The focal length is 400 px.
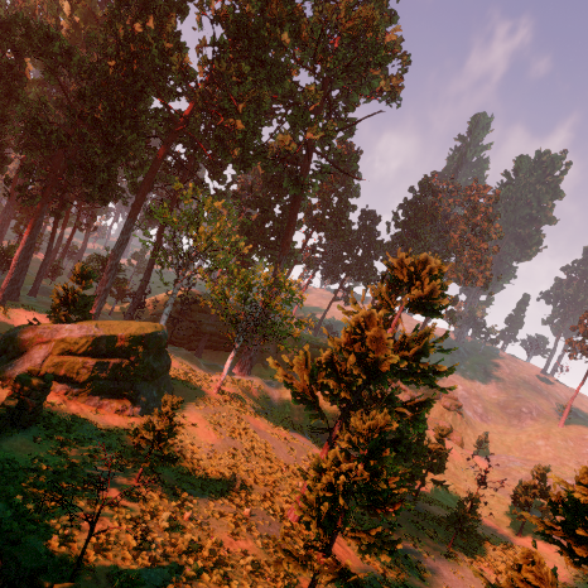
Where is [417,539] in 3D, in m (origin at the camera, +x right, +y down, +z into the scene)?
(6.99, 14.12, 22.48)

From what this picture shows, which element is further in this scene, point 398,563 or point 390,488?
point 398,563

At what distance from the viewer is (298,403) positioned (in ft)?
62.0

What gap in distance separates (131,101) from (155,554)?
3599 centimetres

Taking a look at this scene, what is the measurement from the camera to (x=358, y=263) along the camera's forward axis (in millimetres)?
67201

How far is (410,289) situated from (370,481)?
10881 millimetres

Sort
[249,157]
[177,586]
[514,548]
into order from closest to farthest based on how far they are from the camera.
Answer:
[177,586], [514,548], [249,157]

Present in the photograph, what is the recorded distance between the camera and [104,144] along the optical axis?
34.0m

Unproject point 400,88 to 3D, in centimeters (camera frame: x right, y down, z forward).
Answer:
(1175, -2278, 4917)

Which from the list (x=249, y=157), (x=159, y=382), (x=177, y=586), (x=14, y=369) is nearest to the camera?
(x=177, y=586)

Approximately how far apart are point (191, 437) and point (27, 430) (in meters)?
8.81

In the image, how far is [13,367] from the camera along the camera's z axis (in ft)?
61.9

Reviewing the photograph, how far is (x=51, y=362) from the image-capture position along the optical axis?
757 inches

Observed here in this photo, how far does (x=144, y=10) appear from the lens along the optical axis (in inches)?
1489

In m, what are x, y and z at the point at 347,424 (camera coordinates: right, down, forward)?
(2.42, 6.09, 18.36)

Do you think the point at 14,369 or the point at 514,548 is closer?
the point at 14,369

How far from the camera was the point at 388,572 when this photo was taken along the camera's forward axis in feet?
60.5

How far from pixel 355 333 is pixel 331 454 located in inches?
327

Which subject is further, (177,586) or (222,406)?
(222,406)

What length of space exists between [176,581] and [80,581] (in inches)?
93.9

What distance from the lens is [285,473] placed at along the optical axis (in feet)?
74.7

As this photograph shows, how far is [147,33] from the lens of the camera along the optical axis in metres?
35.9

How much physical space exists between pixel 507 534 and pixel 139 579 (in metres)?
33.7
